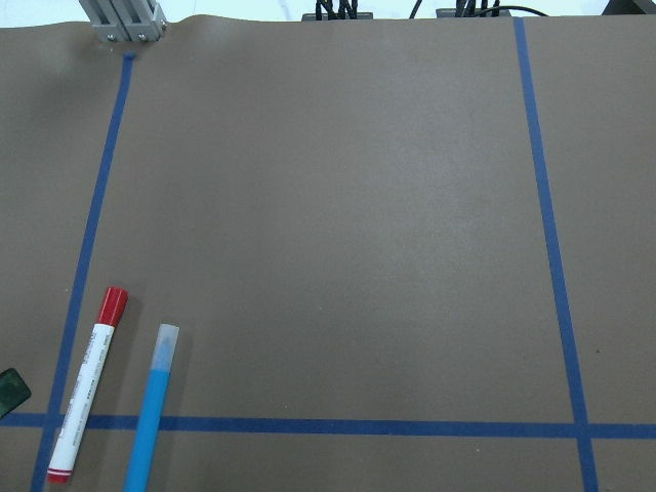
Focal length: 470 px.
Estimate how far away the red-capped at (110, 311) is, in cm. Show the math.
Actual size ~ 3.0 cm
Opposite edges: (106, 324), (119, 288)
Apparent size = sqrt((119 - 106)**2 + (324 - 288)**2) = 38 px
Depth = focal length * actual size / apparent size = 470 * 3.0 / 38 = 37.1 cm
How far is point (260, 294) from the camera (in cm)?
39.1
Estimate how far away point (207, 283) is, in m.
0.397
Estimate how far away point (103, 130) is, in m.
0.460
